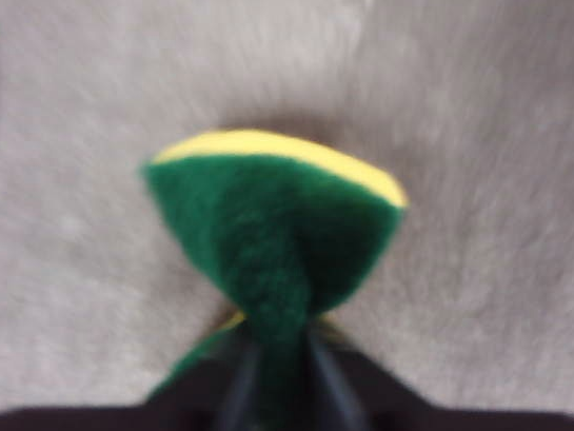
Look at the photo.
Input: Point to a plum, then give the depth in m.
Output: I don't see any plum in this image.
